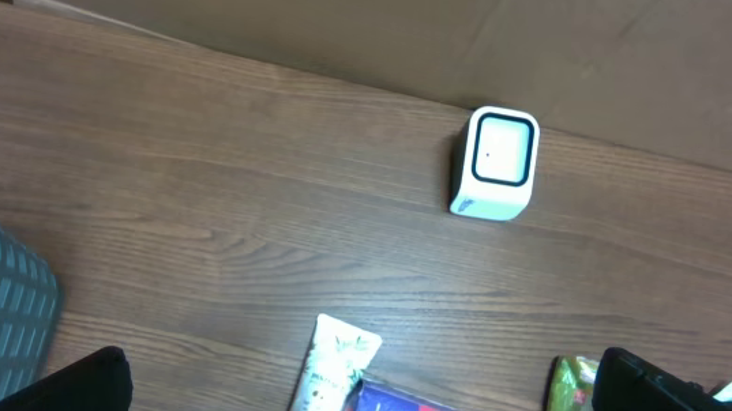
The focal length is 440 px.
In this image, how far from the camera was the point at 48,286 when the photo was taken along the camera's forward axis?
43.1cm

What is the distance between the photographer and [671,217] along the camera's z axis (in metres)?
0.640

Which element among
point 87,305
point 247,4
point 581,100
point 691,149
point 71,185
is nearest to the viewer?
point 87,305

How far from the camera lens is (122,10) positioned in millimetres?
616

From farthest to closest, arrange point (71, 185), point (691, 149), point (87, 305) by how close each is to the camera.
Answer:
point (691, 149)
point (71, 185)
point (87, 305)

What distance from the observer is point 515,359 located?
533mm

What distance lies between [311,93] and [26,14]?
0.403 meters

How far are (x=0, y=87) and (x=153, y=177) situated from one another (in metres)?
0.235

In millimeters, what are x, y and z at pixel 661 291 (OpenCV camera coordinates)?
(396, 116, 596)

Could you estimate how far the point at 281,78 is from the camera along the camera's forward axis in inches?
24.41

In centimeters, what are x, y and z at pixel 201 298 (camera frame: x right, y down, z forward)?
(-18.9, 10.7, 50.0)

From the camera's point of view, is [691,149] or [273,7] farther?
[691,149]

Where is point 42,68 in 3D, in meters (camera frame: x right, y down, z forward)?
(-0.425, -0.180, 0.570)

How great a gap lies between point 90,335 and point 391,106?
0.469 metres

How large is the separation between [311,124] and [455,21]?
0.223 metres

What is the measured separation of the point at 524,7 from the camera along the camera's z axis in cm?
48.7

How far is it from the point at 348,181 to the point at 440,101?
194mm

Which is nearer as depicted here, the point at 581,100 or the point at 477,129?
the point at 477,129

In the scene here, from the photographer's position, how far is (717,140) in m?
0.628

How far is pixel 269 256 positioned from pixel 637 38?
1.589 ft

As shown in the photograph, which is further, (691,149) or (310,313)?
(691,149)

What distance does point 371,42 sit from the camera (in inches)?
22.83

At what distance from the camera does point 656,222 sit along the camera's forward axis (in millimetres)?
633
